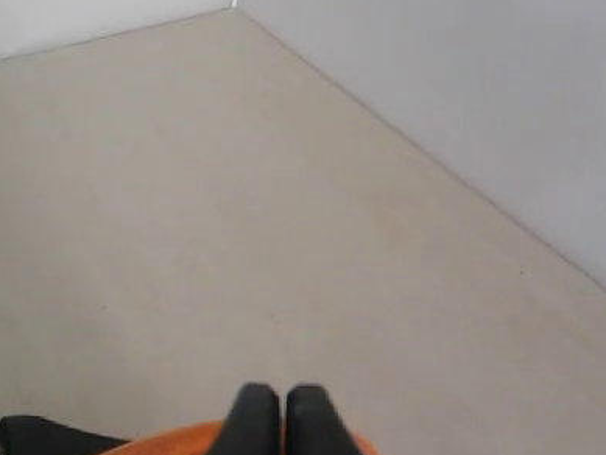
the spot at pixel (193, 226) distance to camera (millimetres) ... 585
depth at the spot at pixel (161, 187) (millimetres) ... 618
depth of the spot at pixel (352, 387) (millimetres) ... 489
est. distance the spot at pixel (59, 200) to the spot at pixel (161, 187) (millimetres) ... 78
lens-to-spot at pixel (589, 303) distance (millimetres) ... 567
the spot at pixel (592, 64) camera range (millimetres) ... 513
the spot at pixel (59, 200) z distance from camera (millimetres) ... 594
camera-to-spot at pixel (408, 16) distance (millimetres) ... 636
